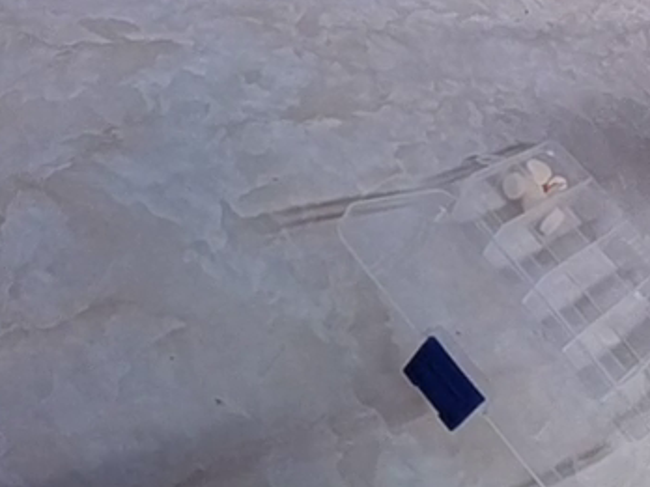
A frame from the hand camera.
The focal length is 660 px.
- Is it the dark blue latch at (x=443, y=381) or the point at (x=454, y=176) that's closer to the camera?
A: the dark blue latch at (x=443, y=381)
B: the point at (x=454, y=176)
- A
- For this image, determine the depth of the point at (x=484, y=361).
A: 14.7 cm
B: 23.1 cm
- B
- Say the depth of the point at (x=462, y=58).
A: 18.7 cm
B: 33.6 cm
- B
- Depth of the point at (x=423, y=101) from the viewer?
A: 46.2 cm
B: 30.5 cm
- B
- Q: distance between the point at (x=423, y=101) and the dark blue latch at (x=443, y=381)?
A: 3.4 cm
B: 7.3 cm
C: 15.8 cm
- C
- The point at (x=299, y=484): more than 8 cm from the lens or not?
A: Yes
B: No
- A
